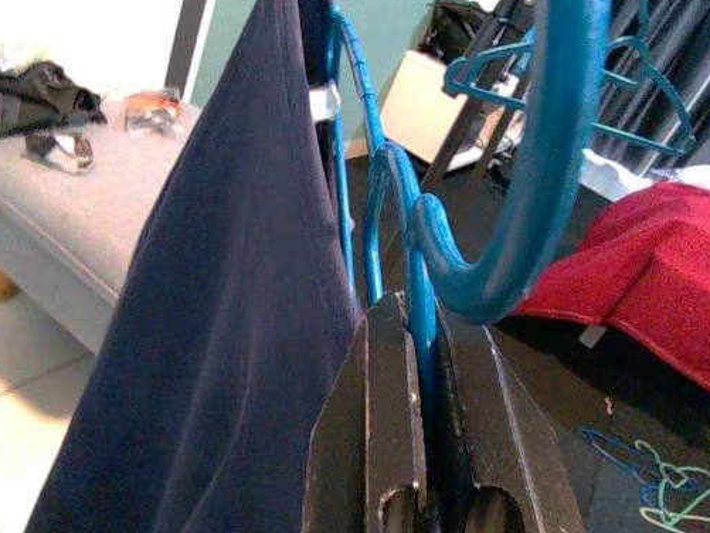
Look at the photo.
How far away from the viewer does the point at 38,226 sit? Estimated at 82.9 centimetres.
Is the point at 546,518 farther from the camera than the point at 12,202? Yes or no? no
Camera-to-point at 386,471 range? About 6.5 centimetres.
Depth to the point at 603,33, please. 5.4 centimetres.
